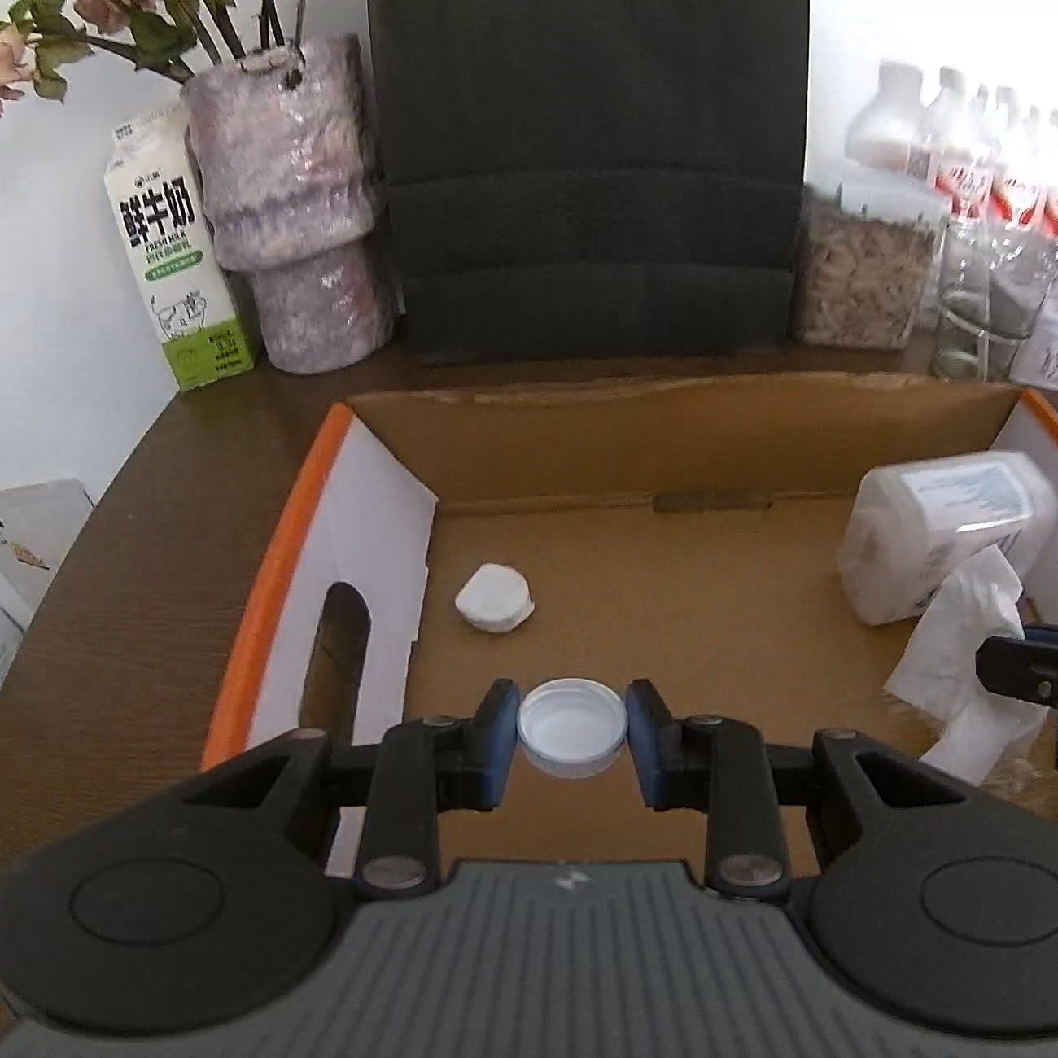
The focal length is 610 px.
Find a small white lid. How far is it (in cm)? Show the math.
Location: (493, 598)
Opposite edges: (471, 625), (522, 574)
Size in pixels = sqrt((522 - 471)^2 + (625 - 574)^2) = 72 px
Physical size ≈ 3.0 cm
Distance = focal length * physical size / size in pixels = 610 * 3.0 / 72 = 25.4 cm
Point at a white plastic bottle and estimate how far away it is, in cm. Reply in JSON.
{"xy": [946, 538], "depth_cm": 19.0}
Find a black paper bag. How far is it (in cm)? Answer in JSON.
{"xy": [591, 180], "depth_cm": 31.5}
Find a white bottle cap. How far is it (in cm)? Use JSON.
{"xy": [573, 727], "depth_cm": 13.2}
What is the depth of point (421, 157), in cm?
30.3
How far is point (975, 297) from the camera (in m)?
0.35
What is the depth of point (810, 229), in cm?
33.0
